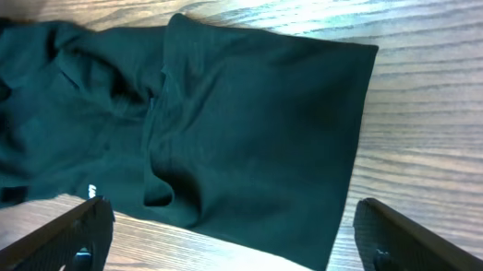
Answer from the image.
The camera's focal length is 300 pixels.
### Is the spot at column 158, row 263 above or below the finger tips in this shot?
below

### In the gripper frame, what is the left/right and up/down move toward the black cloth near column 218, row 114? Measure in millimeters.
left: 13 mm / down: 41 mm

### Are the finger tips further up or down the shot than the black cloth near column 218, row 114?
down

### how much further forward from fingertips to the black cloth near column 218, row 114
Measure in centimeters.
~15.1 cm

